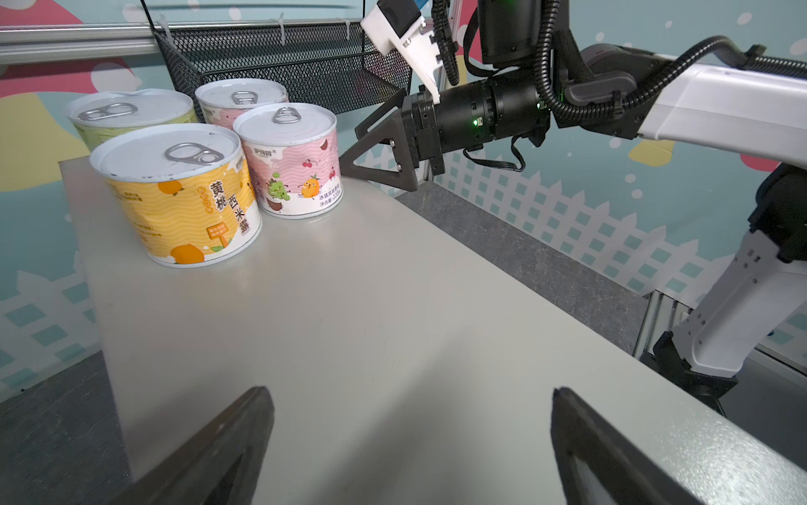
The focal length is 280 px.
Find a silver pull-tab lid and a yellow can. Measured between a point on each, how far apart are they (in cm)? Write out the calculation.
Silver pull-tab lid: pixel (205, 156), depth ≈ 17.4 cm
Yellow can: pixel (175, 171), depth ≈ 15.8 cm
Offset in the image plane ≈ 1.3 cm
Depth offset = 17.4 − 15.8 = 1.6 cm
Total distance = √(offset in the image plane² + depth offset²) = √(1.3² + 1.6²) = 2.1 cm
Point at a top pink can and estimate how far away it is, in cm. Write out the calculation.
Location: (228, 97)
Edge pixels: (202, 112), (279, 83)
Apparent size = √((279 − 202)² + (112 − 83)²) = 82 px
Actual size ≈ 7.8 cm
Depth = focal length × actual size / apparent size = 280 × 7.8 / 82 = 26.6 cm
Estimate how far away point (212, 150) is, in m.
0.181
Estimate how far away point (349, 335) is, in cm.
16.1
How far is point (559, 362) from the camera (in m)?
0.159
